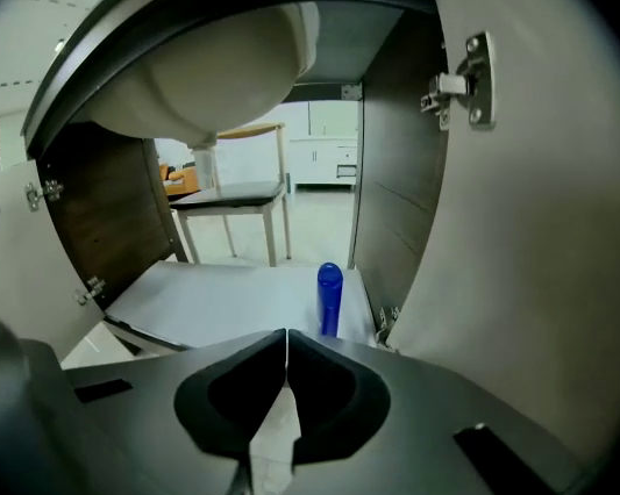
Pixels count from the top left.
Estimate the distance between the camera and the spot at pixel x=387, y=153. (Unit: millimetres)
271
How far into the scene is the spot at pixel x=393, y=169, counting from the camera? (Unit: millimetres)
256
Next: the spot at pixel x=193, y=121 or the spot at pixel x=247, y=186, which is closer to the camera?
spot at pixel x=193, y=121
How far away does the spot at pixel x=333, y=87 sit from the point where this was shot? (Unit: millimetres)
370
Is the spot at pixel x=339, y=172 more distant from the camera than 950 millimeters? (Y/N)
Y
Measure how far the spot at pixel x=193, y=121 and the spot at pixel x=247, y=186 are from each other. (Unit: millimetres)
476
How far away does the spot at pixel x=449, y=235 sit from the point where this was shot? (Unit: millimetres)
134
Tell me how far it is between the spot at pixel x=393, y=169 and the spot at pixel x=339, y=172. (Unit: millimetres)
2159
